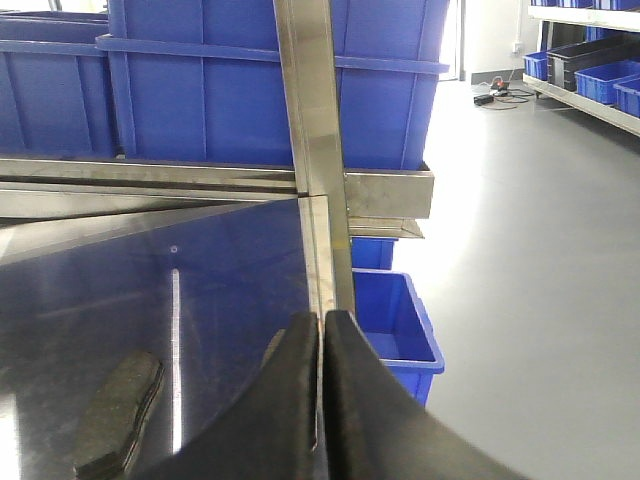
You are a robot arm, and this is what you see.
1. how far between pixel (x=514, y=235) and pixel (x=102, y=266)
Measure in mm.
2087mm
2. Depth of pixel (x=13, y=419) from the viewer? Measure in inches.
13.2in
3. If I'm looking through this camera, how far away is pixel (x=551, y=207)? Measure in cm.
250.3cm
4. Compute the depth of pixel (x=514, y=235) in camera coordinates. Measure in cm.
228.5cm
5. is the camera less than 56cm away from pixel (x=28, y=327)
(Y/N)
Y
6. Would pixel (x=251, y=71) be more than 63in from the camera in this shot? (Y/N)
N
